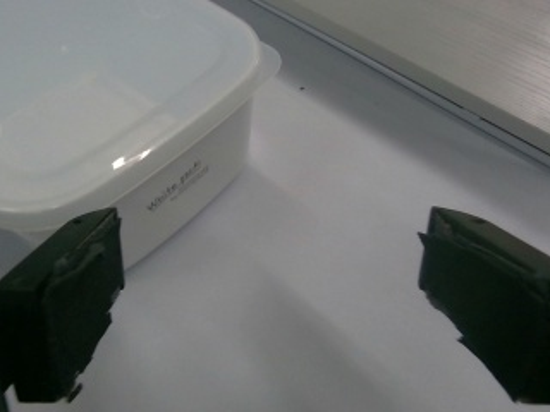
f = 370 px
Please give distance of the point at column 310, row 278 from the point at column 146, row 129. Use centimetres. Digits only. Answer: 8.9
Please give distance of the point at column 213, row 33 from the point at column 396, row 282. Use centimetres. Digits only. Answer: 12.3
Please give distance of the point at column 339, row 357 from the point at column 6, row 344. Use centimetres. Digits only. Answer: 11.4
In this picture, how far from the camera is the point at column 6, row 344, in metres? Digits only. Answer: 0.060
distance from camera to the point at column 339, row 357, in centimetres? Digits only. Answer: 14.3
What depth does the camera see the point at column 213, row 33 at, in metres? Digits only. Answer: 0.136
